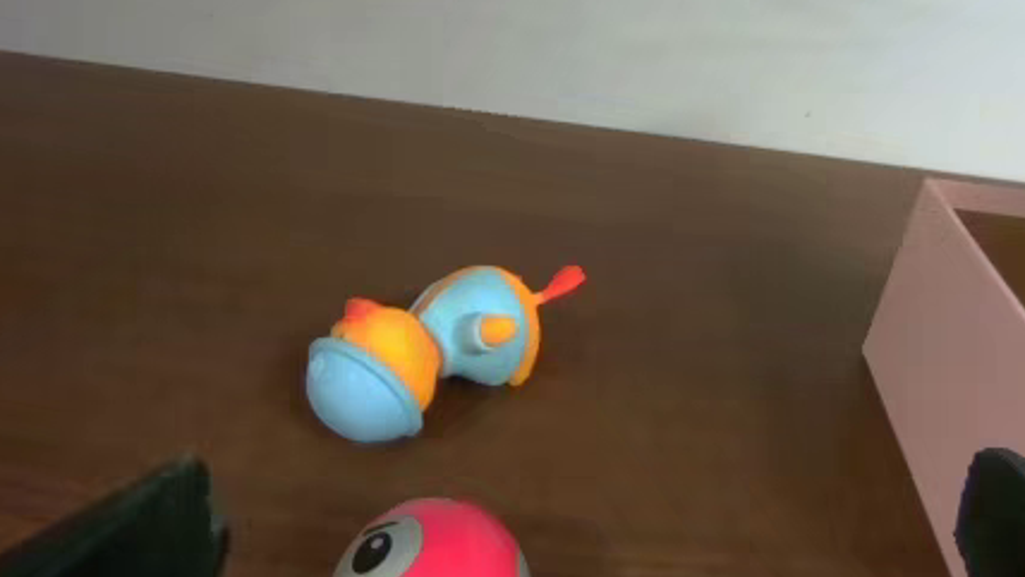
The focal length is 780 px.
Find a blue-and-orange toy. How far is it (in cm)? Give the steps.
Pixel: (465, 336)
Edges: (308, 387), (539, 323)
Apparent size = √((539 - 308)² + (387 - 323)²) = 240 px
Real size ≈ 9.8 cm
Depth = focal length × real size / apparent size = 780 × 9.8 / 240 = 31.9 cm
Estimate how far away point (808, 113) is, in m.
0.617
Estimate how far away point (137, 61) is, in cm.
63.3
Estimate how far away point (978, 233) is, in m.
0.372
